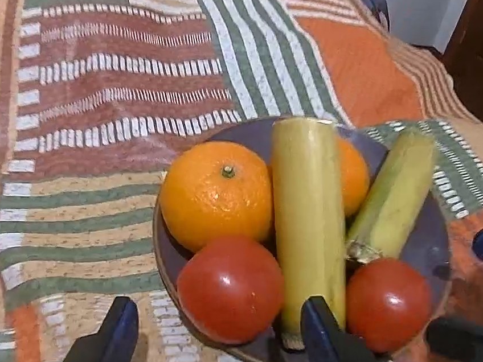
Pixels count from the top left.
If the robot grabbed at the view's centre and missed the orange seen at x=355, y=172, which way should the next attempt move, right or left?
right
To crop the orange seen at x=355, y=172 out of the photo while keeping the red tomato seen at x=231, y=285, which edge should you trim from: top or bottom?
top
From the camera's angle, does the red tomato seen at x=231, y=285 head right if it's pushed away from the orange seen at x=355, y=172?
no
